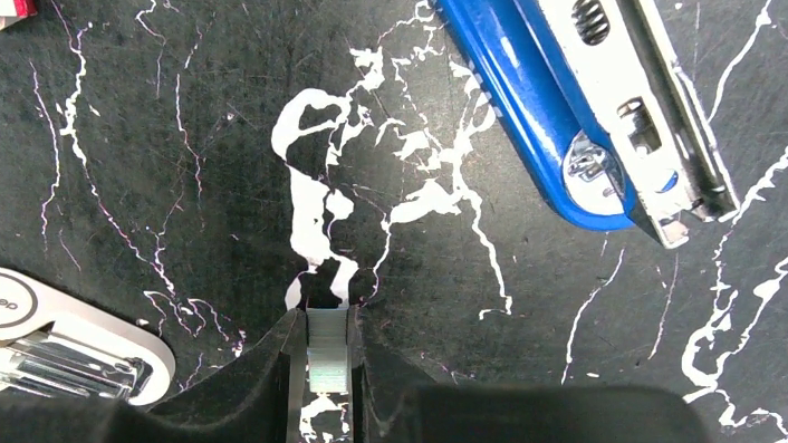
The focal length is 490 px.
The camera sees the stapler seen at column 587, row 86 at a depth of 3.5 inches.
Measured sideways from the fingers, the position of the stapler seen at column 587, row 86 is 2.0 inches right.
